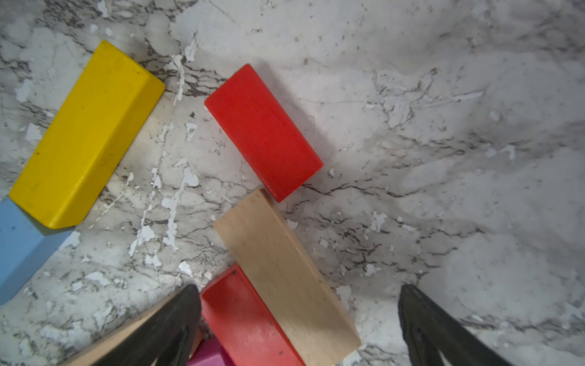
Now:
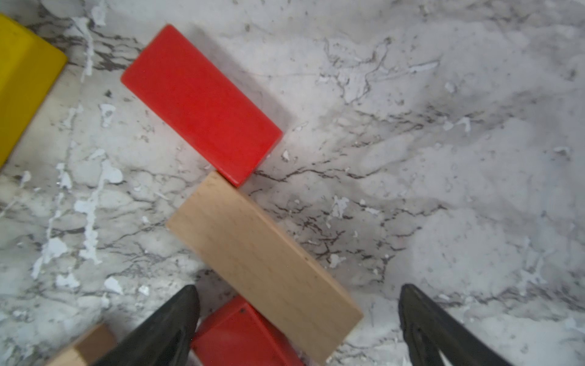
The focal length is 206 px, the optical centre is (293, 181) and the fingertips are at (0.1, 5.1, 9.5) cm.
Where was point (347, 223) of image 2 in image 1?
[384, 237]
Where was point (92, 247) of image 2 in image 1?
[172, 236]
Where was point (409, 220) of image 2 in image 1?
[444, 240]
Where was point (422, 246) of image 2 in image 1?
[457, 266]
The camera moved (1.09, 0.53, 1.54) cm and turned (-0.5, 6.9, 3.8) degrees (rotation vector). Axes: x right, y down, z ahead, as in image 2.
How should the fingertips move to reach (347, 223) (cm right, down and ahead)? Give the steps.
In image 1: (384, 237)
Lens distortion: small
With the camera's turn undone = (384, 237) rotated by (0.5, -6.9, -3.8) degrees = (359, 228)
Disparity in x = 359 - 347 = 12 px
Pixels from centre = 359 - 293 = 66 px
Depth = (focal length * move right - pixels from centre * move ahead) / disparity = (206 * 1.09 - 66 * 1.54) / 12 = (224.54 - 101.64) / 12 = 122.9 / 12 = 10.2 cm
Right of the camera ≈ 2.7 cm
Down from the camera ≈ 1.9 cm
Offset = (right, down, depth) - fingertips = (2.7, 1.9, 10.2) - (0.1, 5.1, 9.5) = (2.6, -3.2, 0.7) cm
Between the fingers? no
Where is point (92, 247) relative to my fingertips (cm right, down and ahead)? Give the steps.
In image 1: (172, 236)
Lens distortion: small
With the camera's turn undone = (172, 236) rotated by (0.5, -6.9, -3.8) degrees = (141, 248)
Disparity in x = 141 - 92 = 49 px
Pixels from centre = 141 - 293 = -152 px
Depth = (focal length * move right - pixels from centre * move ahead) / disparity = (206 * 1.09 - (-152) * 1.54) / 49 = (224.54 - (-234.08)) / 49 = 458.62 / 49 = 9.4 cm
Right of the camera ≈ -9.2 cm
Down from the camera ≈ 2.8 cm
Offset = (right, down, depth) - fingertips = (-9.2, 2.8, 9.4) - (0.1, 5.1, 9.5) = (-9.3, -2.3, -0.1) cm
Between the fingers? no
